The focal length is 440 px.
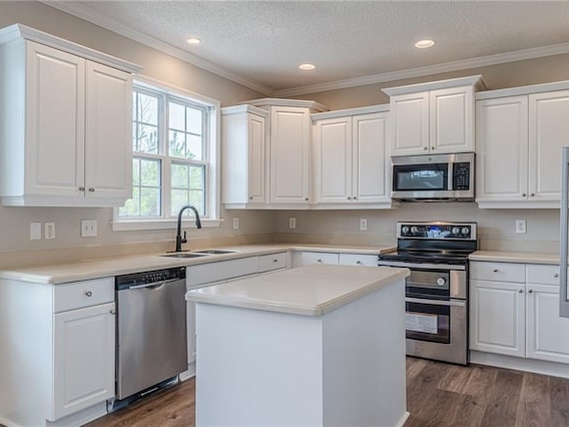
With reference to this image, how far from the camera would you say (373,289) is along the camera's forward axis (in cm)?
196

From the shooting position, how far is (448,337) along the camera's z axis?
3536mm

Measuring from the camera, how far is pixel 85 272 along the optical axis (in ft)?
8.22

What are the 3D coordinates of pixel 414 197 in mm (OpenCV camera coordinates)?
(1182, -141, 3972)

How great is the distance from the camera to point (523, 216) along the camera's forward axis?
3.83 metres

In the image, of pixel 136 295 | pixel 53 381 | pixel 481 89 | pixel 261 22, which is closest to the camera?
pixel 53 381

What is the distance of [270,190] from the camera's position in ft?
14.8

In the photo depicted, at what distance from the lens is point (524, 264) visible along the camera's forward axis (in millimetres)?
3301

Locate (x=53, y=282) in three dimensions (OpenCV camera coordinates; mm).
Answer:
(-1200, 357, 2309)

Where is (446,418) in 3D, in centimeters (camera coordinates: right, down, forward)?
(96, 122, 259)

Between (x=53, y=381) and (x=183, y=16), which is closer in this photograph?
(x=53, y=381)

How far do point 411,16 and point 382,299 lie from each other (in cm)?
213

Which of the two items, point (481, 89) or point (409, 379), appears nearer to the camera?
point (409, 379)

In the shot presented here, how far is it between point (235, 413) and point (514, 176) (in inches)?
119

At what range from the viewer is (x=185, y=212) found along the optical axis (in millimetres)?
4010

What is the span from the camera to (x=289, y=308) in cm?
159

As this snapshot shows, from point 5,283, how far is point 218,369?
1559 millimetres

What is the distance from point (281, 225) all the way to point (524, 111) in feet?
9.15

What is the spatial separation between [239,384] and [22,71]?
2.10m

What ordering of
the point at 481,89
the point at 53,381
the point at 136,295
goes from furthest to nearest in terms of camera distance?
1. the point at 481,89
2. the point at 136,295
3. the point at 53,381

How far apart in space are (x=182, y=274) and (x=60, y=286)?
0.88 m

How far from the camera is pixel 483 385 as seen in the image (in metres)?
3.09
